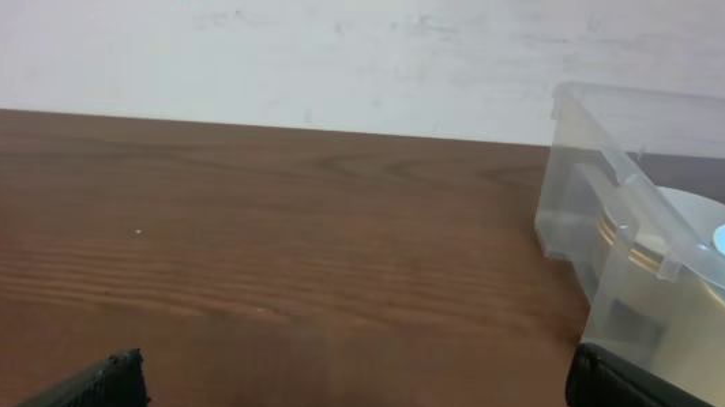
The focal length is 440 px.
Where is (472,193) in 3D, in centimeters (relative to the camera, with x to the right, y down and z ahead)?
(12.1, -1.1, 49.7)

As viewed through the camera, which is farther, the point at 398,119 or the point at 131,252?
the point at 398,119

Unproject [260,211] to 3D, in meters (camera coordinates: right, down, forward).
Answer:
(-0.101, 0.008, 0.435)

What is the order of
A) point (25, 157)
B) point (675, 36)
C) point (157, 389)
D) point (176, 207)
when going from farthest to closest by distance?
point (675, 36) > point (25, 157) > point (176, 207) > point (157, 389)

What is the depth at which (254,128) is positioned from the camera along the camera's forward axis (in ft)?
1.961

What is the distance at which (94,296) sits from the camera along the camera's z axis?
1.056 feet

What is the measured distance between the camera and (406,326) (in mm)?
322

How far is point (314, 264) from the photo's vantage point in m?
0.373

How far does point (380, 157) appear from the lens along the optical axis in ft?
1.821

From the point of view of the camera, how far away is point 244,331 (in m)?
0.306

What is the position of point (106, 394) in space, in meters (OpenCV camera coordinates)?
(-0.047, 0.035, 0.079)

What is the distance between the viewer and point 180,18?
1.749 feet

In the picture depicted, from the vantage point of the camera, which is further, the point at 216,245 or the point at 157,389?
the point at 216,245

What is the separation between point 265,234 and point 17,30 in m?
0.445

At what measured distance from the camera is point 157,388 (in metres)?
0.262

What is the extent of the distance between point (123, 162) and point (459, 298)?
39.8 cm

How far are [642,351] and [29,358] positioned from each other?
37.8 cm

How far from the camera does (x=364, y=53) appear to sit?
556mm

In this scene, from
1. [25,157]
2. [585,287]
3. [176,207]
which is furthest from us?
[25,157]

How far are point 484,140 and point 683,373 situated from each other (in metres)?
0.421

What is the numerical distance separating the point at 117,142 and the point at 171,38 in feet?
0.475

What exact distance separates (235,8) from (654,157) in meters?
0.480

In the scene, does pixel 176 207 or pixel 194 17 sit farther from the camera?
pixel 194 17
